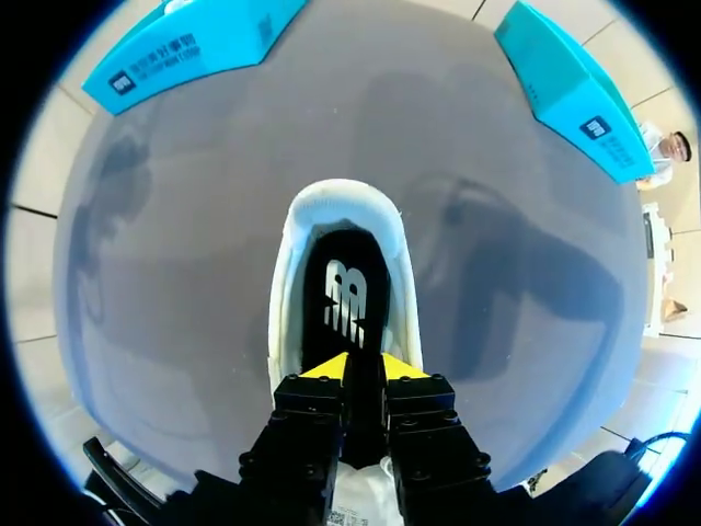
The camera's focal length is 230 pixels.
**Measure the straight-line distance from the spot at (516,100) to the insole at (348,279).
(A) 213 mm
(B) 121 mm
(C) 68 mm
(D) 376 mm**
D

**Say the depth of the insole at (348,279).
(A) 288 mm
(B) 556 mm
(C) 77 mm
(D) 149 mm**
D

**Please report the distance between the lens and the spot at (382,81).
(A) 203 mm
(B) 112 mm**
A

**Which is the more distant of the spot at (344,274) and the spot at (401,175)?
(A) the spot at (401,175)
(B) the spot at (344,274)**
A

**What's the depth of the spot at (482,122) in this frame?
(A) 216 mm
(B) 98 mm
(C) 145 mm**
A

